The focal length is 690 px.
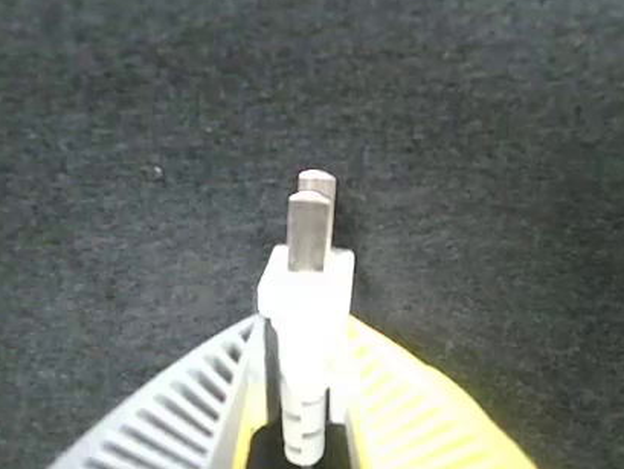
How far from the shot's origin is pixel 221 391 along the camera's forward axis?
0.101 metres

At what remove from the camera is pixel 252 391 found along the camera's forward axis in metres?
0.108

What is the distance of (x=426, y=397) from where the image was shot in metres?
0.103

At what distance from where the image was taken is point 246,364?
0.357ft

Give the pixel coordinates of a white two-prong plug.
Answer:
[307, 291]

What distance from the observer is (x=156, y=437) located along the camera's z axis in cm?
9.2

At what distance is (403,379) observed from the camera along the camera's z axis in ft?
0.352

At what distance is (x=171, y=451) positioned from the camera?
0.091 metres

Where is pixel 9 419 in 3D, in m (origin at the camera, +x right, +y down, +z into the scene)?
(-0.069, 0.042, 0.160)

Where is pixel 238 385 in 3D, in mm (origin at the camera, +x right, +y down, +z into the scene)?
(-11, 22, 103)

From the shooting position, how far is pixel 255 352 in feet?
0.370
